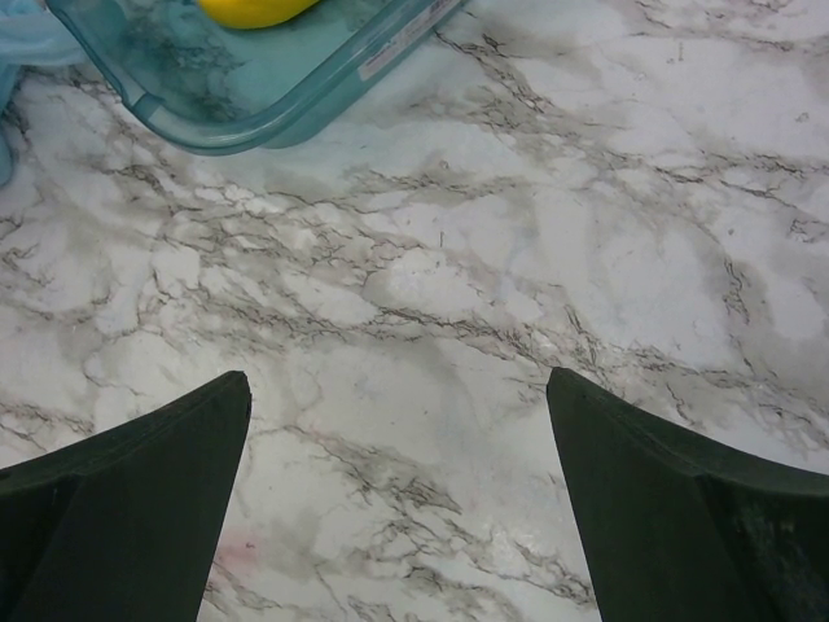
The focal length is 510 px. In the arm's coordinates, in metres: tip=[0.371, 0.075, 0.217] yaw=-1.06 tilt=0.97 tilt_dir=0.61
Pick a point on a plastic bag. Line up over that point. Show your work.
Plastic bag: at (33, 35)
Where the gripper would land: (454, 369)
Gap right in the image ~ -0.287 m
Gap up in the image ~ 0.235 m
Image right, in the arm's axes = (cos(yaw), sin(yaw)) = (cos(-1.06), sin(-1.06)) = (0.489, -0.872)
Image up, in the arm's axes = (-sin(yaw), cos(yaw)) = (0.872, 0.489)
Move = gap right * image right + gap up * image up = -0.287 * (0.489, -0.872) + 0.235 * (0.872, 0.489) = (0.065, 0.365) m
Target = tip + move = (0.371, 0.075) + (0.065, 0.365) = (0.436, 0.440) m
Distance to move = sqrt(0.065**2 + 0.365**2) = 0.371 m
Already lined up (within 0.02 m)? 0.371 >= 0.02, so no
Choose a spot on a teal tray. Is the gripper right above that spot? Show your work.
Teal tray: at (220, 91)
Where the gripper would land: (454, 369)
Gap right in the image ~ -0.174 m
Gap up in the image ~ 0.212 m
Image right, in the arm's axes = (cos(yaw), sin(yaw)) = (cos(-1.06), sin(-1.06)) = (0.489, -0.872)
Image up, in the arm's axes = (-sin(yaw), cos(yaw)) = (0.872, 0.489)
Move = gap right * image right + gap up * image up = -0.174 * (0.489, -0.872) + 0.212 * (0.872, 0.489) = (0.100, 0.255) m
Target = tip + move = (0.371, 0.075) + (0.100, 0.255) = (0.471, 0.330) m
Distance to move = sqrt(0.100**2 + 0.255**2) = 0.274 m
Lined up (within 0.02 m)? 0.274 >= 0.02, so no
